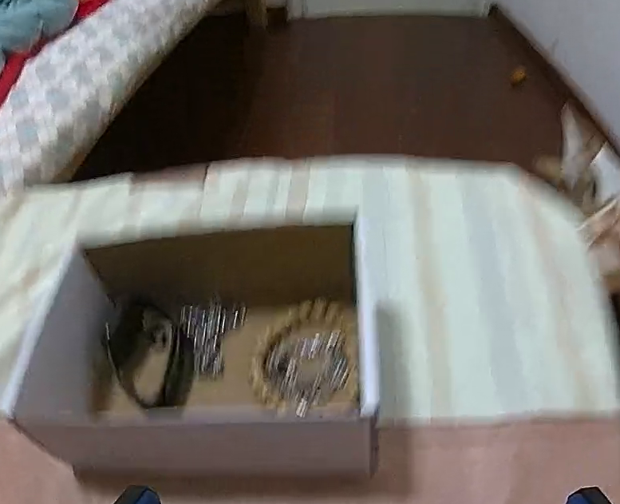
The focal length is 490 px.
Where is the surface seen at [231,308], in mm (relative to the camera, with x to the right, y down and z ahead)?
(-51, 36, 314)

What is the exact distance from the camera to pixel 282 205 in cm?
38.8

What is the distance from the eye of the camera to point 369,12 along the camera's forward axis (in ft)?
7.06

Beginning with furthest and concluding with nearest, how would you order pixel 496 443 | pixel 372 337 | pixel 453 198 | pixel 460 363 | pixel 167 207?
pixel 167 207, pixel 453 198, pixel 460 363, pixel 496 443, pixel 372 337

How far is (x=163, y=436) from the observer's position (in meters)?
0.20

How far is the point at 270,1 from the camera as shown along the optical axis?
2142mm

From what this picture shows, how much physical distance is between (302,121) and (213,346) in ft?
3.91

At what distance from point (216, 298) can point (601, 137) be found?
1.28 metres

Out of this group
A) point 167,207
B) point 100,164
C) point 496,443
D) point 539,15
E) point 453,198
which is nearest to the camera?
point 496,443

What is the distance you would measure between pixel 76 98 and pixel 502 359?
0.68 metres

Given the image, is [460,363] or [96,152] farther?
[96,152]

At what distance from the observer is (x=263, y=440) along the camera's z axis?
0.653 ft

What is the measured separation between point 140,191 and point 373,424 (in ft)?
1.07

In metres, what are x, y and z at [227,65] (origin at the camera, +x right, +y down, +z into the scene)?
(-0.326, -0.734, 1.806)

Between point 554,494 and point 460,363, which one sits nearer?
point 554,494

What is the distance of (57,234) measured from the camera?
15.98 inches

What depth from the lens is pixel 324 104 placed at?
147.0cm

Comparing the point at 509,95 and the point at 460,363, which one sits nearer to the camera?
the point at 460,363

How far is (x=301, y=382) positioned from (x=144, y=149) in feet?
4.23

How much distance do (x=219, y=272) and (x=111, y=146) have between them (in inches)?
52.39

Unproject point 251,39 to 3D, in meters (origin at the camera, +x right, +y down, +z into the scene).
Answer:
(-0.266, -0.933, 1.999)

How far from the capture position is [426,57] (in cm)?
170.0

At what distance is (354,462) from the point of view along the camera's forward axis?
21.4 cm
